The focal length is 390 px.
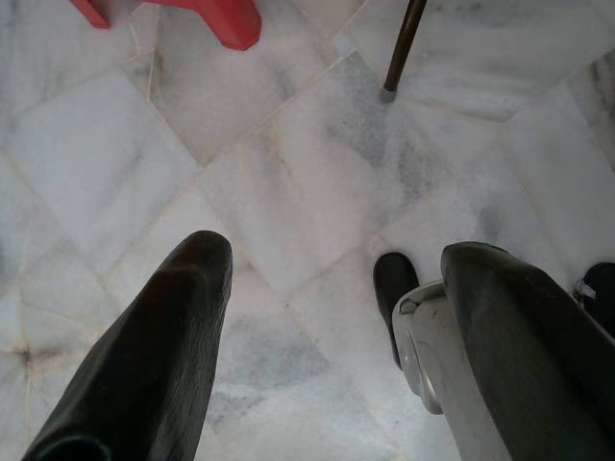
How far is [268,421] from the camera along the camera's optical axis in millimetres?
656

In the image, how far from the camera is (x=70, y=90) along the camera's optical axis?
72.3 cm

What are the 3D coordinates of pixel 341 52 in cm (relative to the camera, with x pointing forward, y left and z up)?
(64.6, -5.5, 29.2)

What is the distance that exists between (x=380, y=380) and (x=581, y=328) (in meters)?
0.615

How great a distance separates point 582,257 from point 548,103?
0.806 ft

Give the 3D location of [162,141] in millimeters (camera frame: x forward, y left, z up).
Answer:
(691, 257, 154)

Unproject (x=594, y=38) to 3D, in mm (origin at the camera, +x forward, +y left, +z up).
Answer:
(598, -440, 292)

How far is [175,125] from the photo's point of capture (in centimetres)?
68.8

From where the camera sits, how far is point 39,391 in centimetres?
73.0

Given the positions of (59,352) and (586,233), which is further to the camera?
(59,352)

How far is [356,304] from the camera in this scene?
25.05 inches

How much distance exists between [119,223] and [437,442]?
652mm

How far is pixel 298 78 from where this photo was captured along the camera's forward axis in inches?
25.82

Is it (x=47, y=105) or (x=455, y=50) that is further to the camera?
(x=47, y=105)

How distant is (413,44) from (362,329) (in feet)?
1.538

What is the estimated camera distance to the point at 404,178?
2.070ft

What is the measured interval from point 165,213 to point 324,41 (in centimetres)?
40.0

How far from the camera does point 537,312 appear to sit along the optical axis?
0.217 feet

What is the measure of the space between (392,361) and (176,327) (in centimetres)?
61.2

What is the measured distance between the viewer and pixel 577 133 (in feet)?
1.967
